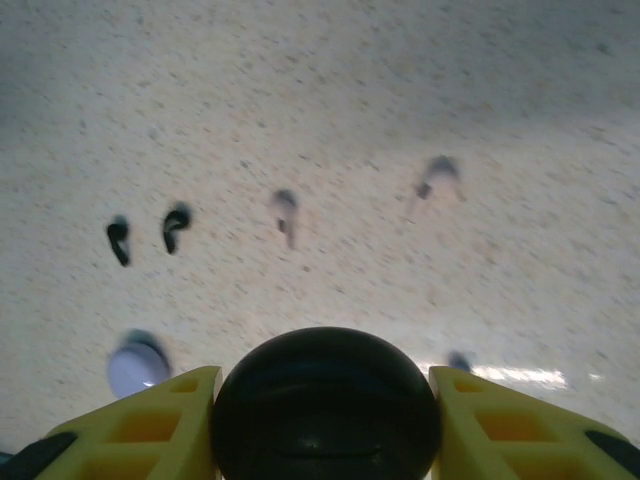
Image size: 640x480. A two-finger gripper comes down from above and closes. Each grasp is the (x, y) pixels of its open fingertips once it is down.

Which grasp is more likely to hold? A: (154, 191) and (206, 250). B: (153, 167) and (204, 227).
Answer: A

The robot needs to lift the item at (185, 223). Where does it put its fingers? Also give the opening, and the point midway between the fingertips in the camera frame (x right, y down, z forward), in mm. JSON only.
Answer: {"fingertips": [[162, 209], [193, 240]], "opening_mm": 32, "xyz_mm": [-97, -13, 264]}

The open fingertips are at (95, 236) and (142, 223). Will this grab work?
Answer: Yes

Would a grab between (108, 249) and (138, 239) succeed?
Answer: Yes

